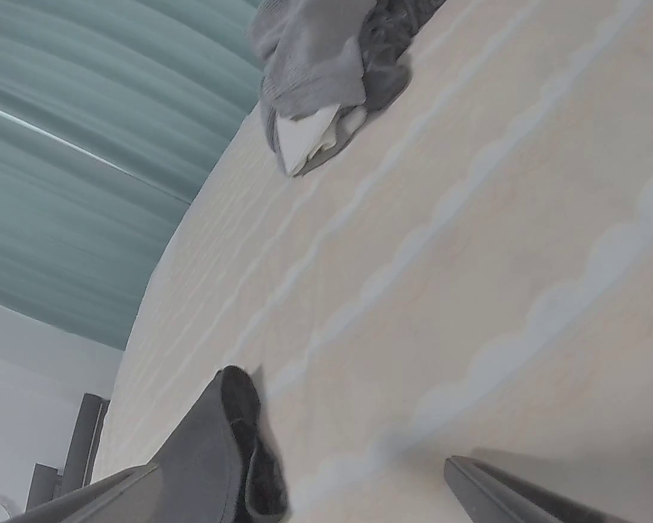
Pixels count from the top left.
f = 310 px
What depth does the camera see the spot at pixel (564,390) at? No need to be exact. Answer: about 3 in
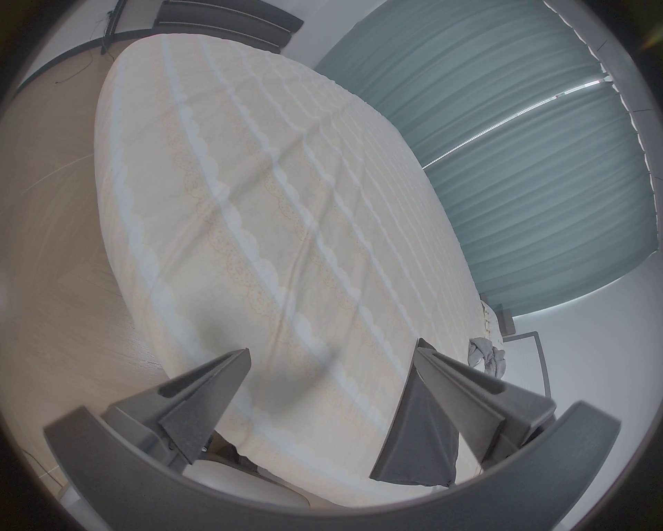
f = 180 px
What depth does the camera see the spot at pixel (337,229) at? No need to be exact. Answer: about 9 in
